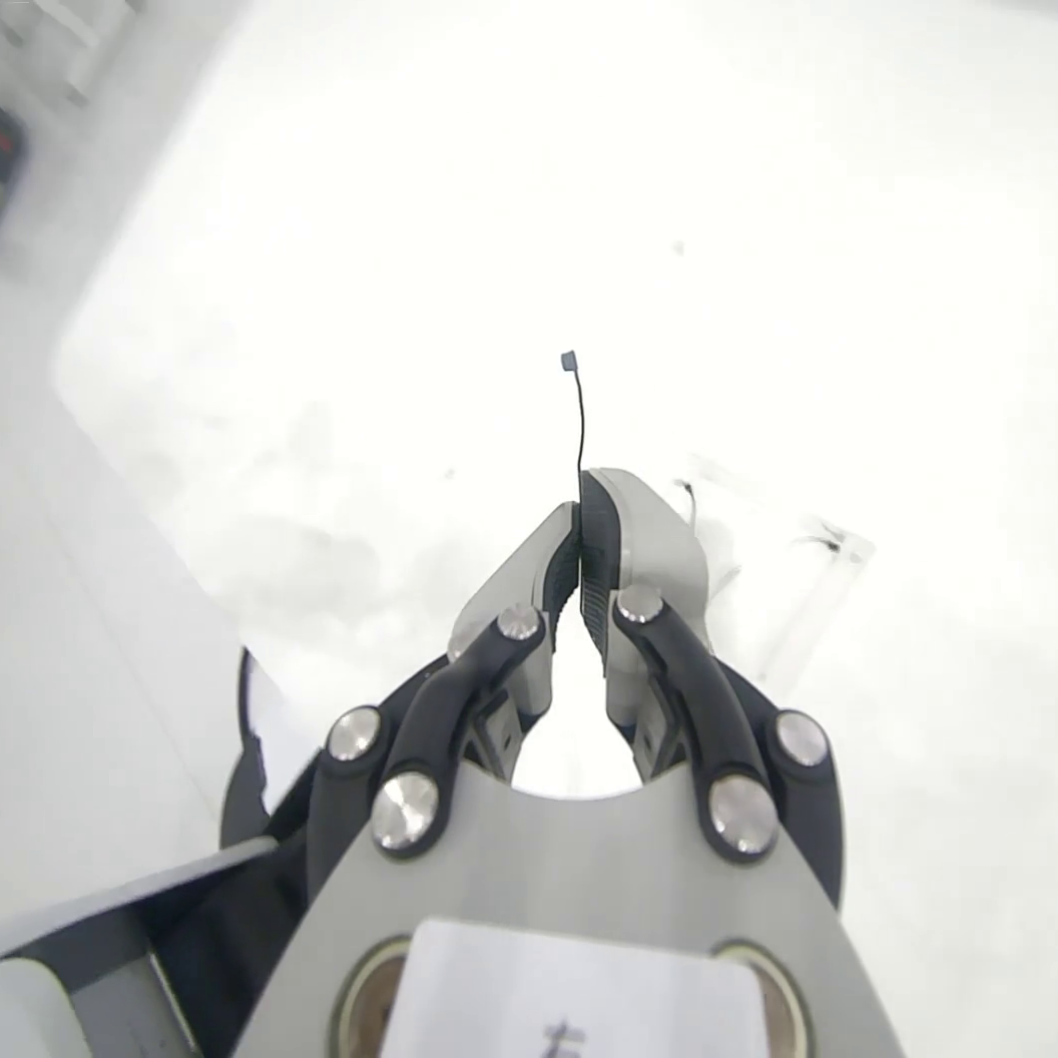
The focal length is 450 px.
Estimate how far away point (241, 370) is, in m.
0.380
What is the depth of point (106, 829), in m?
1.307
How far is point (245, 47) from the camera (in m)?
0.409
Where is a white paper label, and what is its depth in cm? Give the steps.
Position in the image: (477, 990)
Edge pixels: (399, 988), (758, 988)
Apparent span = 758 - 399 = 359 px
Real span ≈ 3.7 cm
Depth = focal length × real span / apparent span = 450 × 3.7 / 359 = 4.6 cm
